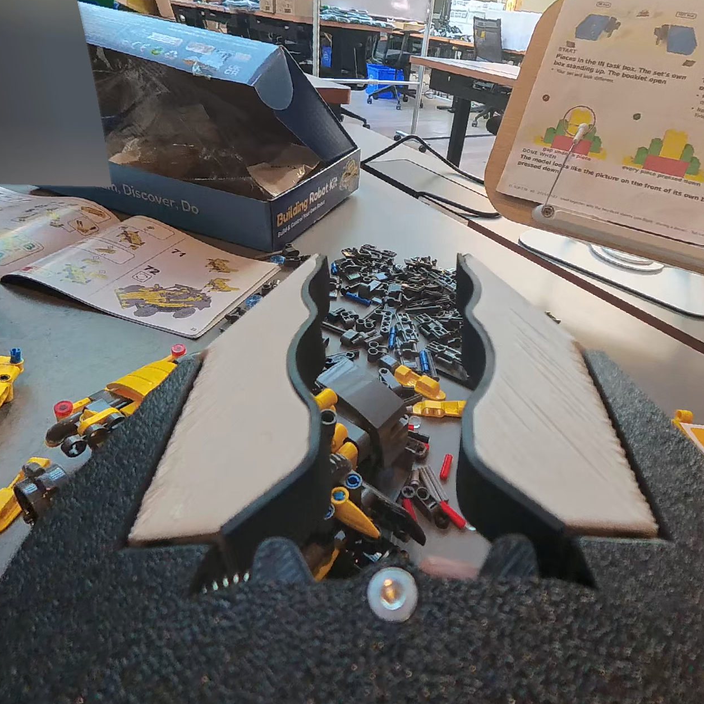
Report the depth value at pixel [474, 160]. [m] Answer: 3.326 m.
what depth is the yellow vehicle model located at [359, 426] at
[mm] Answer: 221 mm.
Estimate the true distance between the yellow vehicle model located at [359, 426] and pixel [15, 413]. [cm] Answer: 20.6 cm.
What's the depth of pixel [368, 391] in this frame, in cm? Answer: 22.8 cm.
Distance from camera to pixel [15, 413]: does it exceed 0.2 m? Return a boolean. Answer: True
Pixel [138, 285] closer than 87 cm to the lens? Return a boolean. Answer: True
